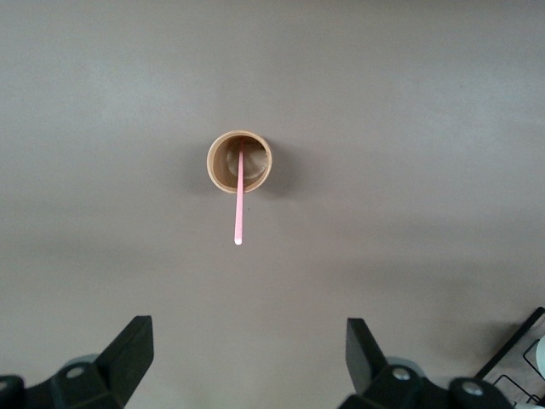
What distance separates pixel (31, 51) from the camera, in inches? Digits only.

20.3

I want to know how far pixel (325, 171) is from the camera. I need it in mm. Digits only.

538

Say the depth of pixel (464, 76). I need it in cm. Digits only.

50.5

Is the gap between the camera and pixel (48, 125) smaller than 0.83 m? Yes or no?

Yes

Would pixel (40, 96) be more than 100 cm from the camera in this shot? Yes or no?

No

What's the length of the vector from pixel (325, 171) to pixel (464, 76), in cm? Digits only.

25.7

